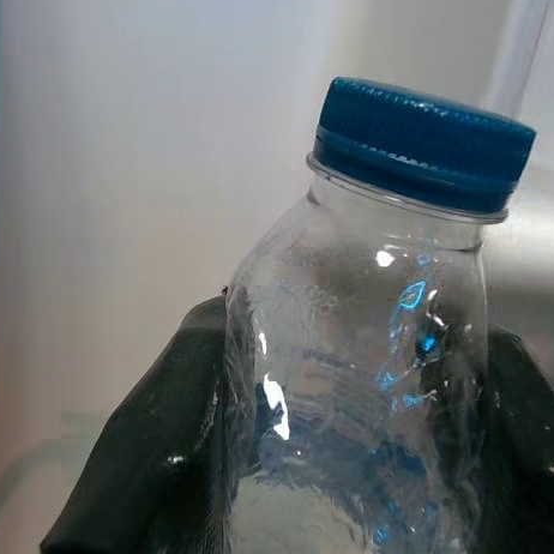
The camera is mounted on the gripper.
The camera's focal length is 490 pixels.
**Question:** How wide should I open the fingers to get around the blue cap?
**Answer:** 1.4 cm

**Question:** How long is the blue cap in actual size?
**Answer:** 2.9 cm

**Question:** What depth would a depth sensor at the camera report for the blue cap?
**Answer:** 6.3 cm

